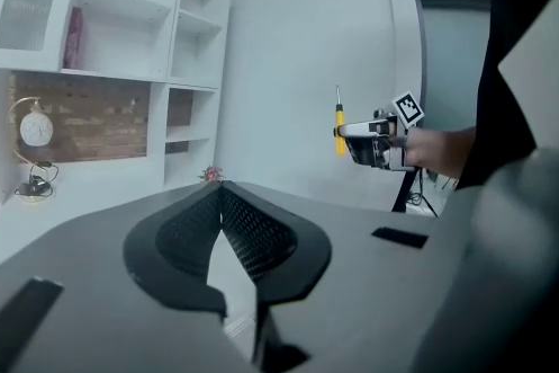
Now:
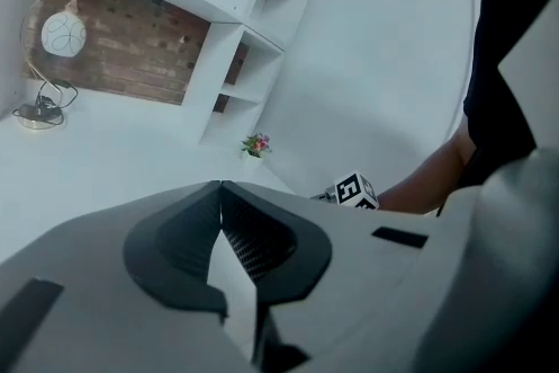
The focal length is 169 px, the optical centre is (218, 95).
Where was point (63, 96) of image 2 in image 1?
[48, 173]
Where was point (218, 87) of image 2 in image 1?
[163, 138]
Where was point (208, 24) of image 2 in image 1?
[149, 83]
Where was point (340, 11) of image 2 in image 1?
[261, 34]
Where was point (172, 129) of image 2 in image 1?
[142, 178]
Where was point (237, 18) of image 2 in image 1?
[162, 80]
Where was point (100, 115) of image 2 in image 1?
[81, 180]
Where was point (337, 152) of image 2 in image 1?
[290, 162]
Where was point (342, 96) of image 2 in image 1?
[280, 111]
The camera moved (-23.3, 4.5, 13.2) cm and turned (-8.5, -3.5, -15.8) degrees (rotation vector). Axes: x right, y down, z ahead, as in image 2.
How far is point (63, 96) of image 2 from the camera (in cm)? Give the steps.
Match in image 1: (48, 173)
Lens distortion: too large to triangulate
Depth ≈ 51.8 cm
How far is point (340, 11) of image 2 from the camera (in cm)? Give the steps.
Match in image 1: (261, 34)
Lens distortion: too large to triangulate
Depth ≈ 73.1 cm
